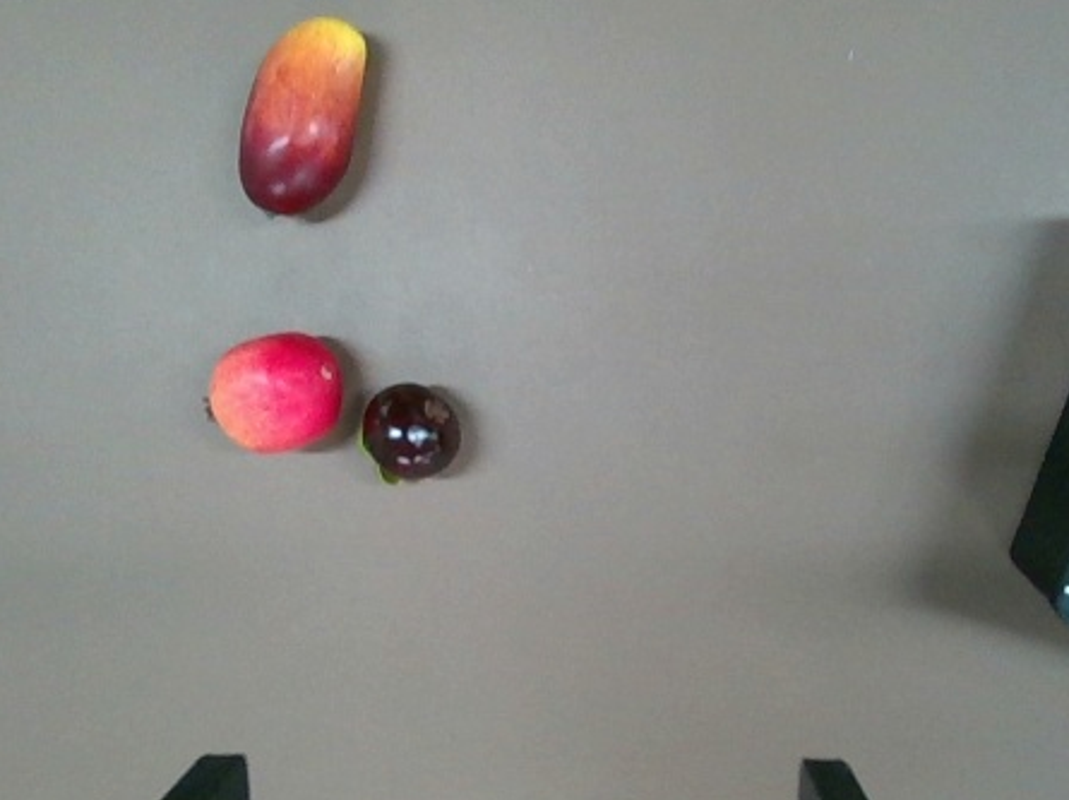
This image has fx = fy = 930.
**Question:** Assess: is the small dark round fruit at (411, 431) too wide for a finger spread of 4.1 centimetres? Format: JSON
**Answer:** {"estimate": true}

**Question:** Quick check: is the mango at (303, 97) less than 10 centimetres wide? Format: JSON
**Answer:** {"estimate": true}

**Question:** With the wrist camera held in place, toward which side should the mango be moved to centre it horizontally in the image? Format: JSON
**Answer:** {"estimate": "right"}

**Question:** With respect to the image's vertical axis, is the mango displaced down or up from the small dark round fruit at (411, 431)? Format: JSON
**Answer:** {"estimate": "up"}

